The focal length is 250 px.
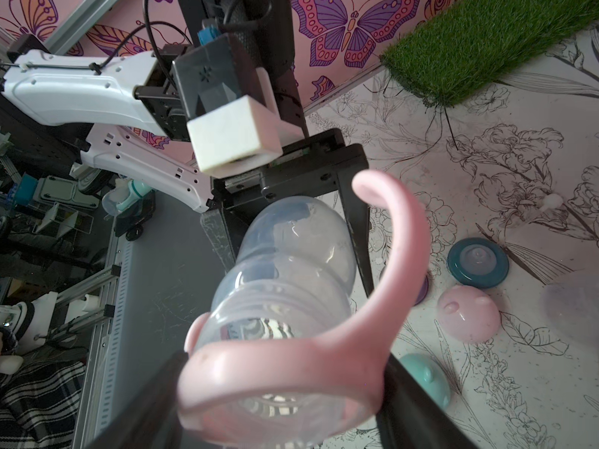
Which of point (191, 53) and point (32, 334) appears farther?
point (32, 334)

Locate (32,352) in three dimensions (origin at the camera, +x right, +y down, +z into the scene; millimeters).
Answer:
(-833, 373, 726)

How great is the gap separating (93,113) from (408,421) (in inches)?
13.76

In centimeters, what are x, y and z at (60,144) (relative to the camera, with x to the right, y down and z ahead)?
(-31.3, -9.8, 30.4)

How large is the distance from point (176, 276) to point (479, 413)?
0.61 metres

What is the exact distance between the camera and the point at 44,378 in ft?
2.49

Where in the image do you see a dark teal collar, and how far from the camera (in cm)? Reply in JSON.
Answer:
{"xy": [478, 261], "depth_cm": 35.9}

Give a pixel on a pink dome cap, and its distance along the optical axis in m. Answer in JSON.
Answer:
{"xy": [469, 314], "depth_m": 0.326}

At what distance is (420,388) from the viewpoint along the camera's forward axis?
7.6 centimetres

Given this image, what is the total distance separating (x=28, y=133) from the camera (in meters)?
0.28

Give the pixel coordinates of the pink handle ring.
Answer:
(277, 362)

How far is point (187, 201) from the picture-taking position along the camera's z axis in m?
0.42

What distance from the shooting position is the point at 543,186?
0.39 metres

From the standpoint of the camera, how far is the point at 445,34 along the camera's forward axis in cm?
51.4

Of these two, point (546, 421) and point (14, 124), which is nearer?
point (14, 124)

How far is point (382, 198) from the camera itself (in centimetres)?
8.6

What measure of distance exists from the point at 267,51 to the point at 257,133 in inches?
3.98

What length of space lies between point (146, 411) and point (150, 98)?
22.6 centimetres

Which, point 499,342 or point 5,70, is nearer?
point 5,70

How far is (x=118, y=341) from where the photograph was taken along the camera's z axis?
61.5 cm
